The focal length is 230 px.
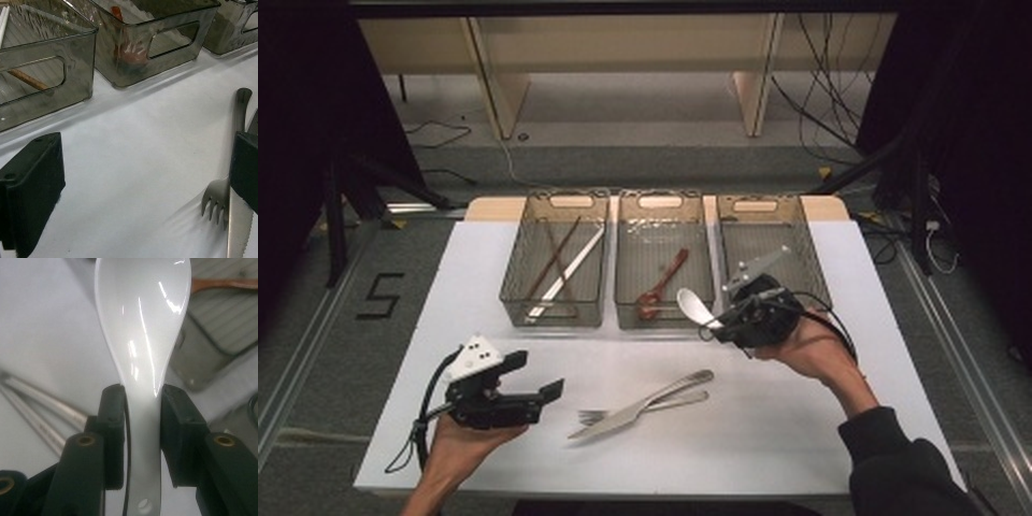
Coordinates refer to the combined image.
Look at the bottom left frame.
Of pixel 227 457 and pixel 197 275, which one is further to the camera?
pixel 197 275

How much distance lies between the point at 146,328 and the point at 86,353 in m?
0.143

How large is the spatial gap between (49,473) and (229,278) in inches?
10.37

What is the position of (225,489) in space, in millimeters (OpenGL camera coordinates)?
(22, -24, -55)

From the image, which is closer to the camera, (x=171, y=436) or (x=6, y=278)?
(x=171, y=436)

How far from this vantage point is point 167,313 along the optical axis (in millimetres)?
87

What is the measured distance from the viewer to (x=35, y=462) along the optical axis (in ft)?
0.618

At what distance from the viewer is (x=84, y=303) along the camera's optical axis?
0.238m

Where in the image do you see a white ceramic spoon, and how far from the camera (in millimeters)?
[141, 327], 86 millimeters

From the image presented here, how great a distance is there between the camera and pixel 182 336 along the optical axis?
0.744ft

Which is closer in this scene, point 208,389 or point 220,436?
point 220,436

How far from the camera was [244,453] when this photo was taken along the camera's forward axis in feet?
0.210

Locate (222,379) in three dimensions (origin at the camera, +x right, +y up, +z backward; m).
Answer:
(0.085, 0.006, -0.213)

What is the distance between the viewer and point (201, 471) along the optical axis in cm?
7.1

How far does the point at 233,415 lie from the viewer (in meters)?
0.204

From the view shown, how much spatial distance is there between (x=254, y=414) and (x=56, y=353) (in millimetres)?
186

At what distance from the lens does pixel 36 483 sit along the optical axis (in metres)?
0.061

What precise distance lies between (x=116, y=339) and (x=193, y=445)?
0.148 feet
